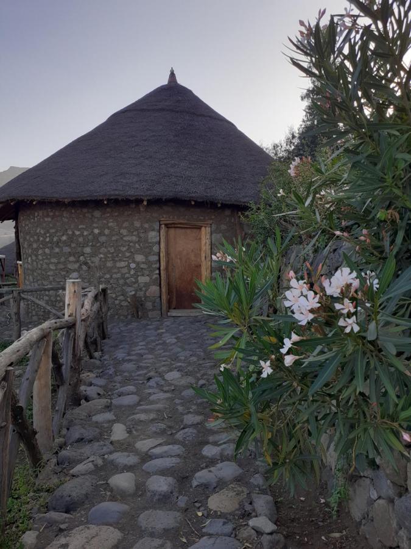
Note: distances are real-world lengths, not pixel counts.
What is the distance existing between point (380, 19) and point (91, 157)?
9207 millimetres

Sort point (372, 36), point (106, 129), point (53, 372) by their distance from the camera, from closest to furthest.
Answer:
point (372, 36) → point (53, 372) → point (106, 129)

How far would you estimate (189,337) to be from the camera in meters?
6.90

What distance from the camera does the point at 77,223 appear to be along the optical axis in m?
9.00

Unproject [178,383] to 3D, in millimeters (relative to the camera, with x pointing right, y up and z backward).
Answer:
(-289, -1178, -4613)

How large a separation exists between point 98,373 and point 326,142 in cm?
413

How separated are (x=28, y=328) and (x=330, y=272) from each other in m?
7.24

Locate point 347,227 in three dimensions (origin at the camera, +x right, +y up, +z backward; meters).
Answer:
(0.80, 0.26, -2.42)

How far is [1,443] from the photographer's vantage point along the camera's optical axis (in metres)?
2.14

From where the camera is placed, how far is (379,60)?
164 cm

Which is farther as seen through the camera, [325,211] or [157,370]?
[157,370]

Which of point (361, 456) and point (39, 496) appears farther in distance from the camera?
point (39, 496)

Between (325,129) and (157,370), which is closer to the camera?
(325,129)

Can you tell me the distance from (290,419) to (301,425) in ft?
0.51

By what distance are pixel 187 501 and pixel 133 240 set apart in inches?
267

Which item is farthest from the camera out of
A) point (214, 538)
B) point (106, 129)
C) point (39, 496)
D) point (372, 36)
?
point (106, 129)

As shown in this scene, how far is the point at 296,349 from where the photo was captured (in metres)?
1.69

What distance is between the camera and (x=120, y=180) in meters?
8.70

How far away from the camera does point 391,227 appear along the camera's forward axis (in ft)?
5.62

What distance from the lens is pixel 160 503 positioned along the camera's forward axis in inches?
99.9

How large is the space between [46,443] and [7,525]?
2.91 ft

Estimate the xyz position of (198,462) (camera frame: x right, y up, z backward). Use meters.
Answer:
(-0.05, -1.31, -2.98)

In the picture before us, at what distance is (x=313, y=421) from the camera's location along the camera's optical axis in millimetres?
1680
